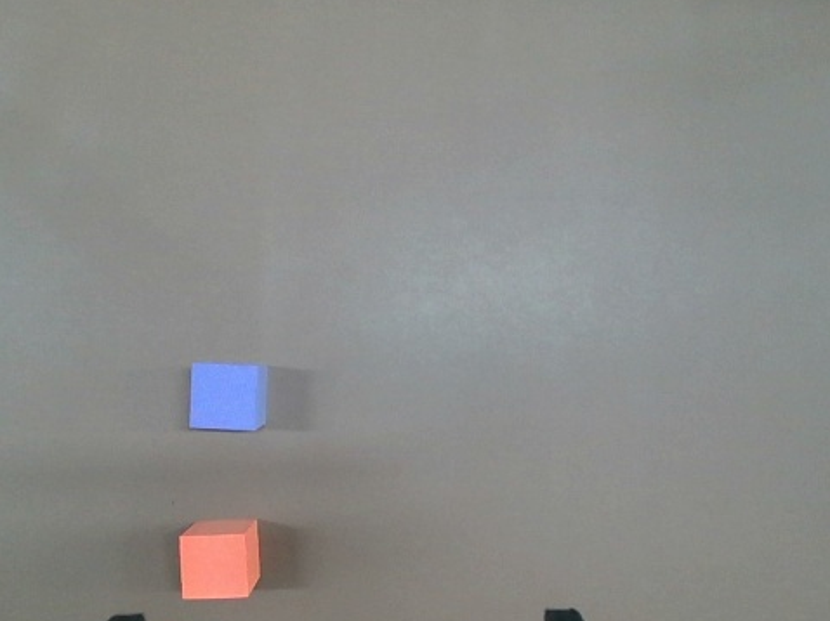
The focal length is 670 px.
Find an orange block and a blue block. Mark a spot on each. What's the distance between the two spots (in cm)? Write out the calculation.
Orange block: at (219, 550), depth ≈ 62.5 cm
Blue block: at (226, 392), depth ≈ 62.1 cm
Offset in the image plane ≈ 14.8 cm
Depth offset = 62.5 − 62.1 = 0.4 cm
Straight-line distance = √(offset in the image plane² + depth offset²) = √(14.8² + 0.4²) = 14.8 cm
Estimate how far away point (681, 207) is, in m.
0.669
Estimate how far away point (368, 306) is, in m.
0.674
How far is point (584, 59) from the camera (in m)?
0.662
